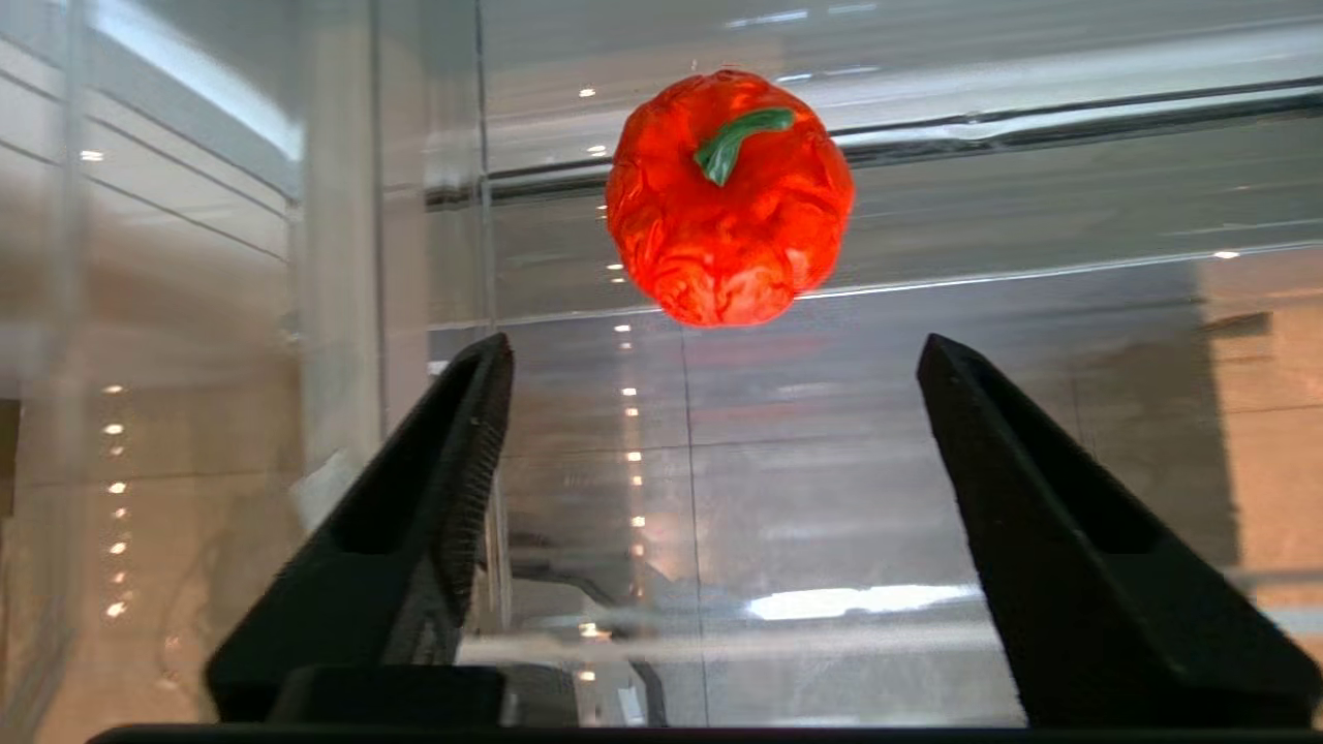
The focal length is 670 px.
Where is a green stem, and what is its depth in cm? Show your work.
Location: (769, 120)
Edges: (704, 172), (777, 108)
Apparent span = sqrt((777 - 704)**2 + (172 - 108)**2) = 97 px
True span ~ 2.6 cm
Depth = focal length * true span / apparent span = 670 * 2.6 / 97 = 18.0 cm
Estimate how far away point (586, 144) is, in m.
0.281
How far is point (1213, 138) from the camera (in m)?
0.287
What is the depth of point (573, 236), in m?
0.311
